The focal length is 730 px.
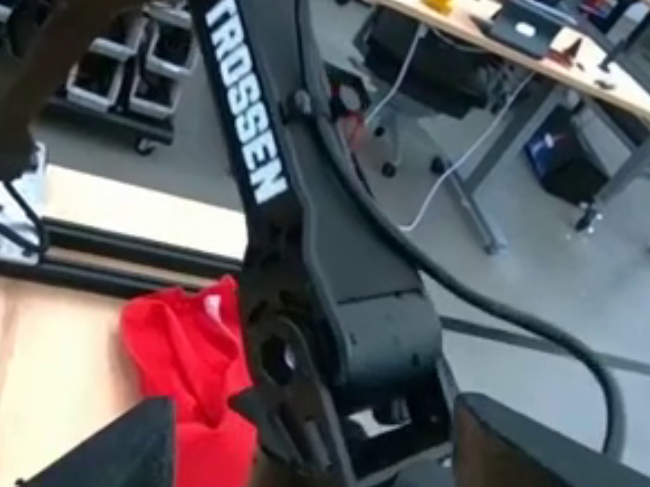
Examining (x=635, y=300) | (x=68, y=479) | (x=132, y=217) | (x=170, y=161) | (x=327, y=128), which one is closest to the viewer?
(x=68, y=479)

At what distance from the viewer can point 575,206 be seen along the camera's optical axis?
3.905m

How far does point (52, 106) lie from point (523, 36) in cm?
161.7

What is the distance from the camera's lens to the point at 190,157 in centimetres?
253.4

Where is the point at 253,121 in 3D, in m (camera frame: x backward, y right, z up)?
(-0.289, -0.029, 0.048)

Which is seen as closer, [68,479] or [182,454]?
[68,479]

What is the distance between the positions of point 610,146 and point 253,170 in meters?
4.051

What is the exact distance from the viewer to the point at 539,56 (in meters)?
2.629

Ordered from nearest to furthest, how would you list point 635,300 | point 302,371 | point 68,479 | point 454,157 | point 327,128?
point 68,479 < point 302,371 < point 327,128 < point 635,300 < point 454,157

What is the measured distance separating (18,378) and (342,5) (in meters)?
3.770

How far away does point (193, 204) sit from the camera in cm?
84.5

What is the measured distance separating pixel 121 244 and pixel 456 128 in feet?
11.056

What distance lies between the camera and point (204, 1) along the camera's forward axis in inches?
12.01

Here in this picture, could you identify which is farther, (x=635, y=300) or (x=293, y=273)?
(x=635, y=300)

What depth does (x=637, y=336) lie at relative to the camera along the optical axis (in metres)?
3.114

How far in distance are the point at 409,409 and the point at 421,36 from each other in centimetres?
282.9

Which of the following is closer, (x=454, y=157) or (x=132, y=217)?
(x=132, y=217)

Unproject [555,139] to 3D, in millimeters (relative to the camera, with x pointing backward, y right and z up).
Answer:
(-3944, 1170, 527)

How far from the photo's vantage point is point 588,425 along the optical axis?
7.998ft

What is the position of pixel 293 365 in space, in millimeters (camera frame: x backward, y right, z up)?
(-268, -12, -46)

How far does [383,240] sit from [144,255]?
0.468 m

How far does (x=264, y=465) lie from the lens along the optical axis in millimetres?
299

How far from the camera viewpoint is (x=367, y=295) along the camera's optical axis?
0.277 meters
